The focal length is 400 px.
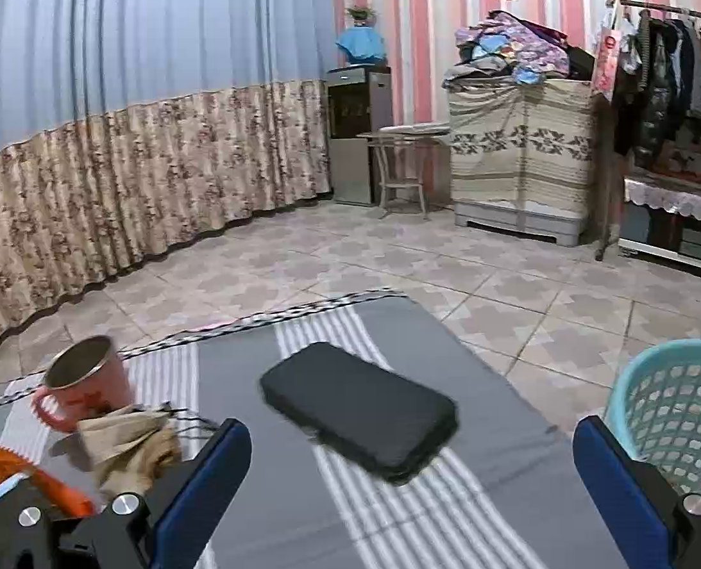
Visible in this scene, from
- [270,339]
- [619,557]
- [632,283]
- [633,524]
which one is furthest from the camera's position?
[632,283]

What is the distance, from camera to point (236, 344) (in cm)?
39.8

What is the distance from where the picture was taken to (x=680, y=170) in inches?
60.76

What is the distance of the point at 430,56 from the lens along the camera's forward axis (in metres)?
2.37

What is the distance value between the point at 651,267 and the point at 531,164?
801 mm

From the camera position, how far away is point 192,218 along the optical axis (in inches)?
95.02

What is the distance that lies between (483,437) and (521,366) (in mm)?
886

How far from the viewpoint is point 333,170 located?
292.6 cm

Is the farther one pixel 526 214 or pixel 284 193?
pixel 284 193

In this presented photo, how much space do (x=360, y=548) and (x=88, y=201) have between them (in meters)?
2.30

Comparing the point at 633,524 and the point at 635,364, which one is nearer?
the point at 633,524

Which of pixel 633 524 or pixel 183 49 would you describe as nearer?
pixel 633 524

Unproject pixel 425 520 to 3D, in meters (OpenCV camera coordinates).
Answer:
(0.040, 0.138, 0.199)

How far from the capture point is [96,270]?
1.96m

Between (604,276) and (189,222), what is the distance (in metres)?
2.37

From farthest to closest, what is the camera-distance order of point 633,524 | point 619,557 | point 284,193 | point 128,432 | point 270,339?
point 284,193, point 270,339, point 128,432, point 619,557, point 633,524

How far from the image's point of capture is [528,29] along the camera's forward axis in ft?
5.35

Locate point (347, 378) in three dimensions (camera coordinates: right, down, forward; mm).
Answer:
(-3, 74, 308)

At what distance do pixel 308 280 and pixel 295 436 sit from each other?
1.48m

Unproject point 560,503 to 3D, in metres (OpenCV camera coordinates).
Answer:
(0.124, 0.133, 0.189)

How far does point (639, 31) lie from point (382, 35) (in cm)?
185.2

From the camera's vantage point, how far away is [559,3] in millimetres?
1653

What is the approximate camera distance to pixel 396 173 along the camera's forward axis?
2.67m
